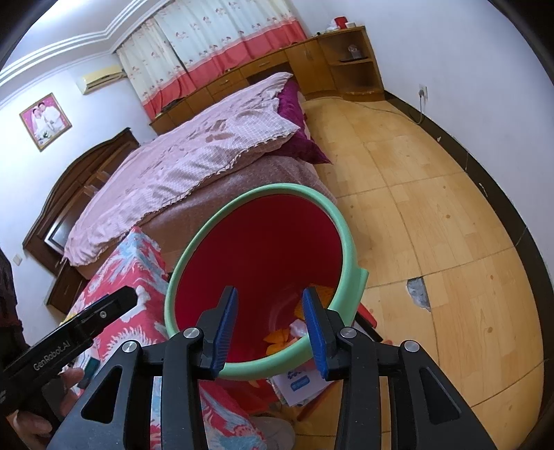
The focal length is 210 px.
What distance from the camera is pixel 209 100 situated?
7.951 ft

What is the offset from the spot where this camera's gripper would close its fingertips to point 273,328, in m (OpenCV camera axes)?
(0.002, 0.151, 0.281)

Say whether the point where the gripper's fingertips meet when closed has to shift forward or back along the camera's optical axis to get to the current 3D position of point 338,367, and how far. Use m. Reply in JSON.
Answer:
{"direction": "back", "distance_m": 0.065}

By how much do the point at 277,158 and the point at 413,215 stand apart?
0.620m

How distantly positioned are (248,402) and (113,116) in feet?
11.180

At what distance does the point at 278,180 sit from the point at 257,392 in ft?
1.703

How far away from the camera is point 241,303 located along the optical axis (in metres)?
0.382

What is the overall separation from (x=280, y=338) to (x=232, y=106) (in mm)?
1353

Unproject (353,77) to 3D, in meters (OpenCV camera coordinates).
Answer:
(0.856, -1.692, 1.677)

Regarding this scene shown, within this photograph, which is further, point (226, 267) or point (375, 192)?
point (375, 192)

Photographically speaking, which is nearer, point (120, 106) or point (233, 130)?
point (233, 130)

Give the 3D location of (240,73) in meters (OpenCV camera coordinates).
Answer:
(-0.411, -2.108, 2.144)

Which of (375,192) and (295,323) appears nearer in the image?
(295,323)

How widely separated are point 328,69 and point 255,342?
8.617 ft

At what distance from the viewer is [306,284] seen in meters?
0.440

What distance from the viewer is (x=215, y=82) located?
2246 millimetres

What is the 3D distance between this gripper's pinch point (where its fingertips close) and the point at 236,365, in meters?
0.085

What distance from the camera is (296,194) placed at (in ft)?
0.881

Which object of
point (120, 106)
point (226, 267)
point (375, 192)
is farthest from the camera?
point (120, 106)

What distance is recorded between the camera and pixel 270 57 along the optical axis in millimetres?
1969

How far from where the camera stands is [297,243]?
0.348 metres

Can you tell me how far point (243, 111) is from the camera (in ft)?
2.097

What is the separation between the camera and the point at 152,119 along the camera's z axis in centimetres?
267.3

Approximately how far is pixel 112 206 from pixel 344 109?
2.101 m

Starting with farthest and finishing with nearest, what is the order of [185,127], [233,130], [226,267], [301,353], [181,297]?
[185,127] > [233,130] > [226,267] > [181,297] > [301,353]

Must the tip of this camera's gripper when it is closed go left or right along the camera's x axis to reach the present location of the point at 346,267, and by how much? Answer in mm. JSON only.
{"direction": "right", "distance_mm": 66}

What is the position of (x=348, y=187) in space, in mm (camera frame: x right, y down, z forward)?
(386, -251, 1026)
